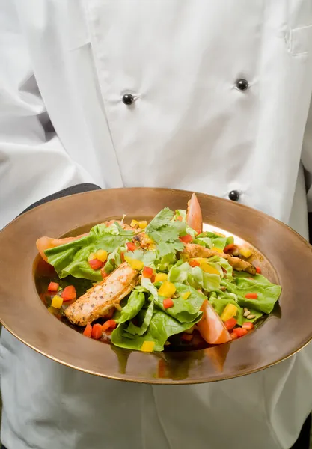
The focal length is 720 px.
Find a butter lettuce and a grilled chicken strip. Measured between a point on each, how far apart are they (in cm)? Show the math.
Butter lettuce: at (83, 250), depth ≈ 68.2 cm
Grilled chicken strip: at (102, 296), depth ≈ 62.8 cm
Offset in the image plane ≈ 4.4 cm
Depth offset = 68.2 − 62.8 = 5.4 cm
Distance = √(offset in the image plane² + depth offset²) = √(4.4² + 5.4²) = 7.0 cm
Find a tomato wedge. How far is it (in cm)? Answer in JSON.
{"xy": [212, 325], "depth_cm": 60.3}
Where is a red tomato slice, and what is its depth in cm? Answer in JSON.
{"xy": [53, 243], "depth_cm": 67.4}
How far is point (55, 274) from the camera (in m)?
0.687
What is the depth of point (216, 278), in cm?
65.7
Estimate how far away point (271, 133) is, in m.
0.736
